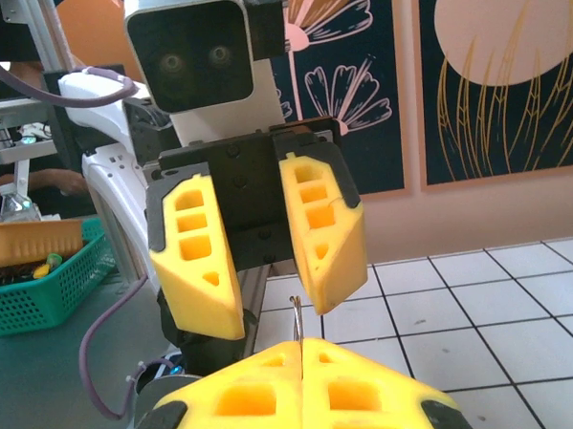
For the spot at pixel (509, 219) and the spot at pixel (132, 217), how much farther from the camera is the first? 28.1 cm behind.
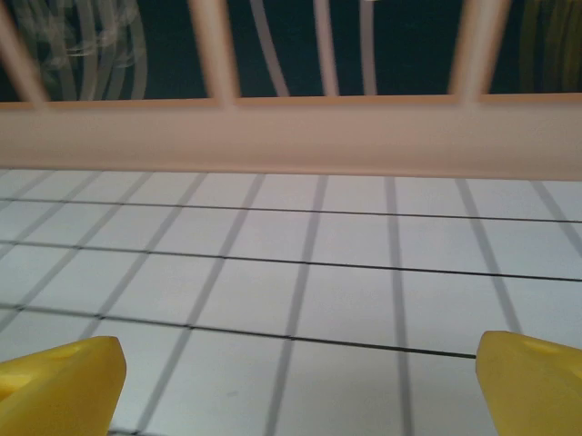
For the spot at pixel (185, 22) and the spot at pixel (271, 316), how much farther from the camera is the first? 15.2 cm behind.
